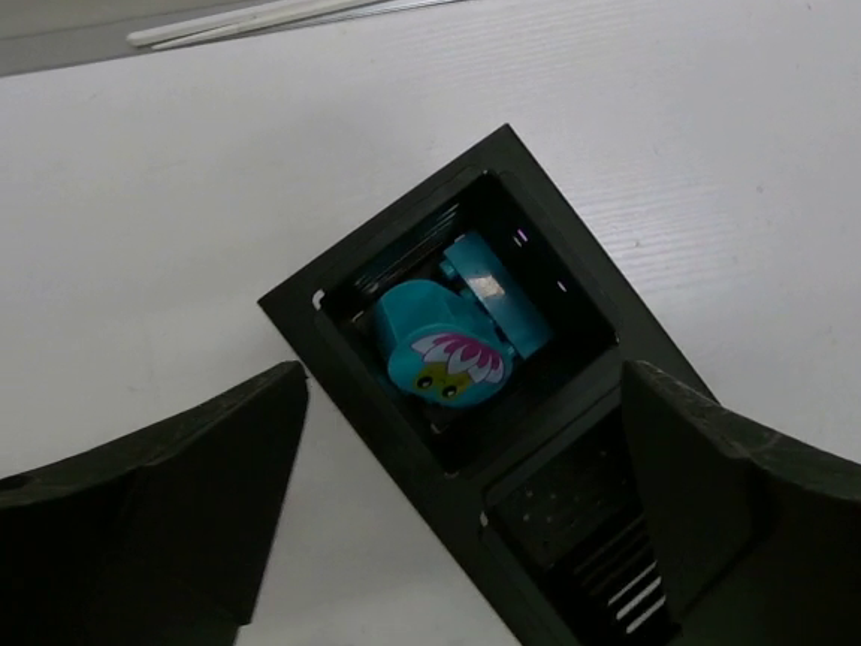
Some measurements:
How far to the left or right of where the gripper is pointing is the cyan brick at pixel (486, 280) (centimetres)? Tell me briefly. Approximately 0.8 centimetres to the right.
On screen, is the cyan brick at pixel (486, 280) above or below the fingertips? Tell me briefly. The cyan brick at pixel (486, 280) appears above the fingertips in the image.
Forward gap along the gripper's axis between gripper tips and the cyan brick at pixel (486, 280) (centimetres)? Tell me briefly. 9.7 centimetres forward.
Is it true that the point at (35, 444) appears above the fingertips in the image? No.
